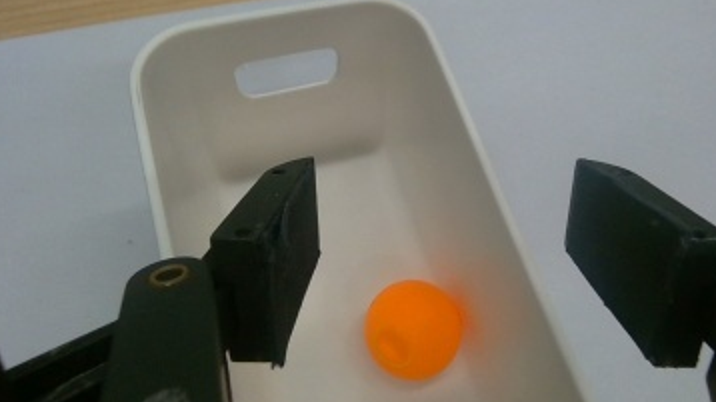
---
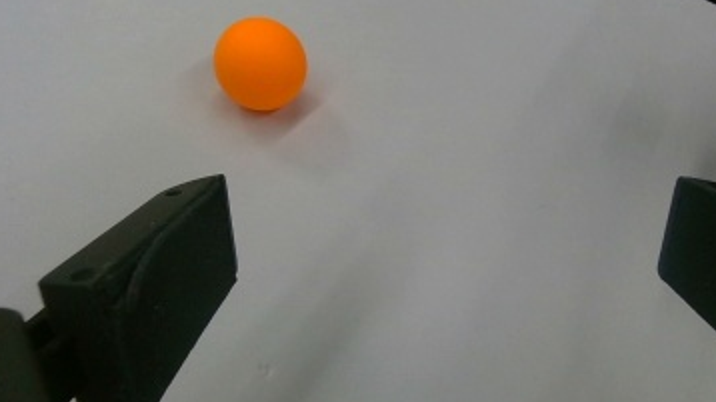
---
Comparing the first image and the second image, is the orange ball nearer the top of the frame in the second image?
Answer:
Yes.
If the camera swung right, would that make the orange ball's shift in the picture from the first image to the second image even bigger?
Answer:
Yes.
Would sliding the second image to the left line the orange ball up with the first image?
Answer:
No.
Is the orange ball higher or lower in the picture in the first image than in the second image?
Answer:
Lower.
